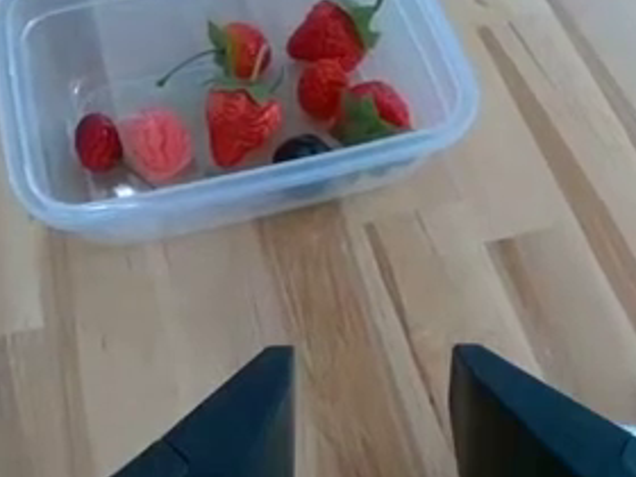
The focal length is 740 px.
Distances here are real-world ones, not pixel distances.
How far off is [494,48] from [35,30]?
21.3 cm

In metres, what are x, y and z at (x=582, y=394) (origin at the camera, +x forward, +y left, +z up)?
(0.283, -0.102, -0.060)

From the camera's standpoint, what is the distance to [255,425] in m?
0.077

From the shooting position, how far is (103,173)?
31.1 cm

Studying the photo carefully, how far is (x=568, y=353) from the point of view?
0.291 m

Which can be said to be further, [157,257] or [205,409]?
[157,257]

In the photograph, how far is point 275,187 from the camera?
26.7 centimetres

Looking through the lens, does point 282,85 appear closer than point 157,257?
No

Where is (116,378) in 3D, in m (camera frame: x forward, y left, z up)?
(0.270, 0.074, -0.052)

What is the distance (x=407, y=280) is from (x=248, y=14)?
0.146 meters

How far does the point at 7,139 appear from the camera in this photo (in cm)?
26.1

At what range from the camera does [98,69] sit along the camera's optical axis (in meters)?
0.332

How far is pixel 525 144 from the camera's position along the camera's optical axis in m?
0.339

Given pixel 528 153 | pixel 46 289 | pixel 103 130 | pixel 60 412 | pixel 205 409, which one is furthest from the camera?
pixel 528 153

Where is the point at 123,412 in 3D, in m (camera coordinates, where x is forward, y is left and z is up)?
(0.264, 0.071, -0.063)

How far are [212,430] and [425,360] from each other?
216 millimetres

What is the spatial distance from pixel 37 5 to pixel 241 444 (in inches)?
10.81

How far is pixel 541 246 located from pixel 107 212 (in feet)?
0.584

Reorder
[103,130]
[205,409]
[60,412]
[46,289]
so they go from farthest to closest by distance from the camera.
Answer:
[103,130]
[46,289]
[60,412]
[205,409]

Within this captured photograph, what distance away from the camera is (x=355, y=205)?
31.4 centimetres

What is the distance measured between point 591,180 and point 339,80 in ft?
0.398

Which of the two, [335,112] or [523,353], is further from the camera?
[335,112]

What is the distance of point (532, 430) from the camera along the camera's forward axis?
7.5 cm
